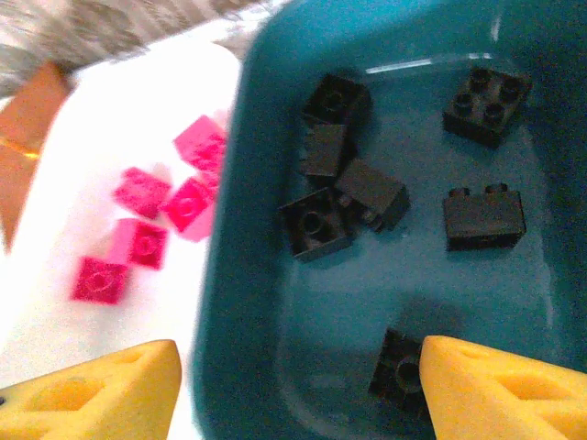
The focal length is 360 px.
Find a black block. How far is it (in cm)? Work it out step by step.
Pixel: (315, 225)
Edge pixels: (301, 198), (326, 254)
Apparent size = sqrt((326 - 301)^2 + (254 - 198)^2) = 61 px
Physical size: about 3.4 cm
Depth = focal length * physical size / apparent size = 360 * 3.4 / 61 = 20.1 cm
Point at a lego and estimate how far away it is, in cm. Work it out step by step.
Pixel: (480, 112)
Edge pixels: (459, 89), (510, 119)
Apparent size = sqrt((510 - 459)^2 + (119 - 89)^2) = 59 px
Physical size: about 3.1 cm
Depth = focal length * physical size / apparent size = 360 * 3.1 / 59 = 18.9 cm
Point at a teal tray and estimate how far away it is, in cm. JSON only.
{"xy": [292, 330], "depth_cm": 20.6}
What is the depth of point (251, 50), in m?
0.195
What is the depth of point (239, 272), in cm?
17.9
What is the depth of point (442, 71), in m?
0.215
